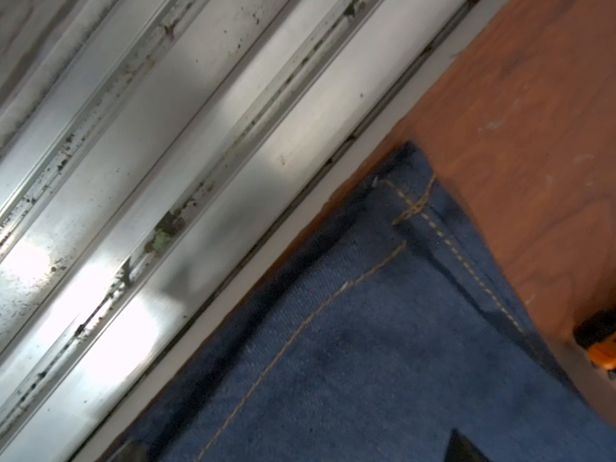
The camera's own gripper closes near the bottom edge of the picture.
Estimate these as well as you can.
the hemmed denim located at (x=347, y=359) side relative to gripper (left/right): right
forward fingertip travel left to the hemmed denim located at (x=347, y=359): 3.4 centimetres
